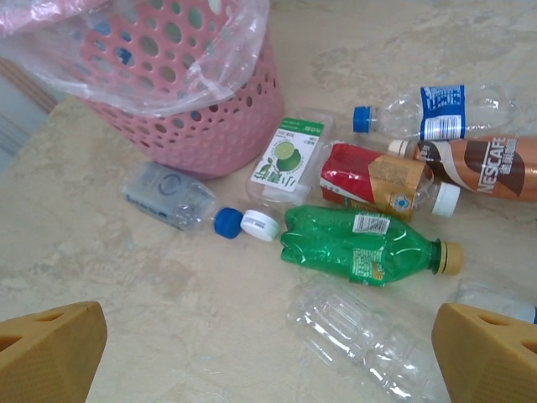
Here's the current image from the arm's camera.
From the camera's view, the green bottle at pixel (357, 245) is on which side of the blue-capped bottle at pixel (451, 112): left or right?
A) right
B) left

B

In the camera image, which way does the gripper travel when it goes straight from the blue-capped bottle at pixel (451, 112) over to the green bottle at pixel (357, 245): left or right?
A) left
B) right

A

